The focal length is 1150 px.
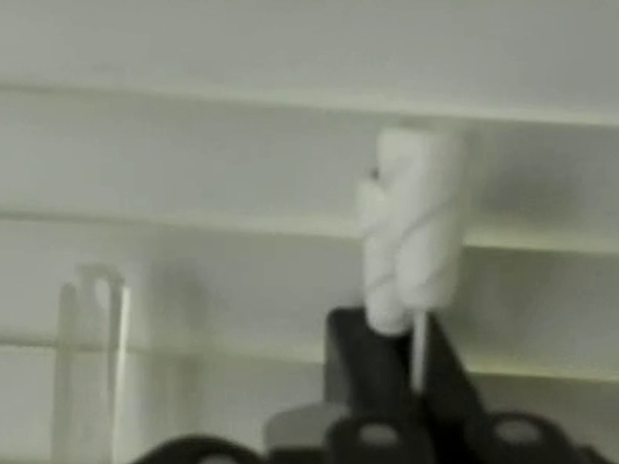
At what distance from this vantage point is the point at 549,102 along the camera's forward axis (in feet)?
0.582

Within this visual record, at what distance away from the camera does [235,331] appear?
174 mm

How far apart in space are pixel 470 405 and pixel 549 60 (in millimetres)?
61

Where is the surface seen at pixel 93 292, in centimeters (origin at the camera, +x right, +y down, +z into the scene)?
(-3.3, 0.9, 17.2)

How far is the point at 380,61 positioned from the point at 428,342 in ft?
0.148

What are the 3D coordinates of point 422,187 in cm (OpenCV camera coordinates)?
(1.5, -0.6, 15.4)

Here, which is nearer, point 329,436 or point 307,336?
point 329,436

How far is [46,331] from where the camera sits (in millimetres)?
172

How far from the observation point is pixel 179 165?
0.172 m

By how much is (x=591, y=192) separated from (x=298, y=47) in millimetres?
49

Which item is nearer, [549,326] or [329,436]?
[329,436]

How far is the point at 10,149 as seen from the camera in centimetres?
16.9

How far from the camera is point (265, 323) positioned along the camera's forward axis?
174 millimetres

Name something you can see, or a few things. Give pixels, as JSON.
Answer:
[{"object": "clear wand", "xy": [90, 367]}]

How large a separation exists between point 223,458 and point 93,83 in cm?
7.2

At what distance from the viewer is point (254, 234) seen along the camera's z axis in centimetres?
17.3

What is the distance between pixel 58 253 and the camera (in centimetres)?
17.1

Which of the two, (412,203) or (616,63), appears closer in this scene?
(412,203)
